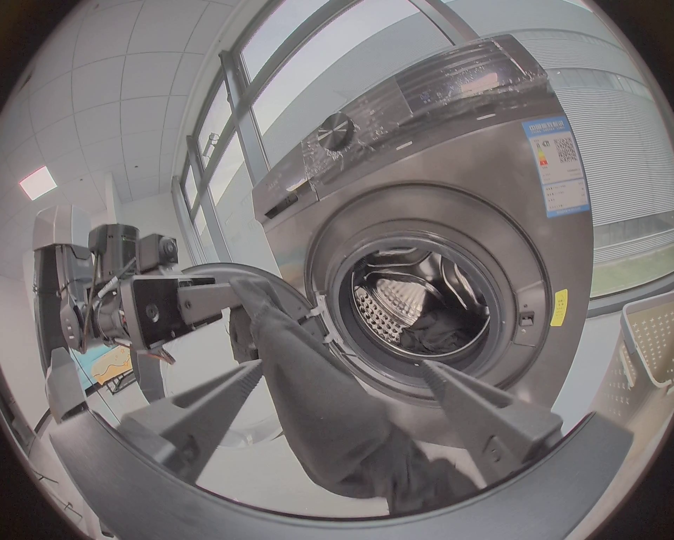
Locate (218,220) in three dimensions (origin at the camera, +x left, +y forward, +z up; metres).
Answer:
(1.670, 2.248, 0.690)

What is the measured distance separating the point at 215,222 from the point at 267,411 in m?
2.64

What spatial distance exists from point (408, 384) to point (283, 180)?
504mm

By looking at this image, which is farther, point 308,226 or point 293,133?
point 293,133

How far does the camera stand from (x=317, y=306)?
41.8cm

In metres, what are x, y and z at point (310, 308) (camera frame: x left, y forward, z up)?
(0.059, 0.400, -0.087)

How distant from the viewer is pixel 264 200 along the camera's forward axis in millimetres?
386

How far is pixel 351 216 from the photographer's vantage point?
0.29 m

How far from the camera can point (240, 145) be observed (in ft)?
3.90

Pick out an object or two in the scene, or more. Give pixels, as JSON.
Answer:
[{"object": "garment", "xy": [315, 401]}]

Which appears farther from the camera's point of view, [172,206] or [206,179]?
[172,206]

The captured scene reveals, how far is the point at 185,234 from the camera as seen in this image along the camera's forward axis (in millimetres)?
2917

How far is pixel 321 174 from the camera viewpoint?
275 millimetres

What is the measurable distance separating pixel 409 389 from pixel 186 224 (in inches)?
165.74

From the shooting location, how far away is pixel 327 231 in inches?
12.95

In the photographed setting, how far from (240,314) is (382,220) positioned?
0.734 ft

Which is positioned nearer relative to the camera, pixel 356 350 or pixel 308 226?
pixel 308 226

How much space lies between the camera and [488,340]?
0.723 feet
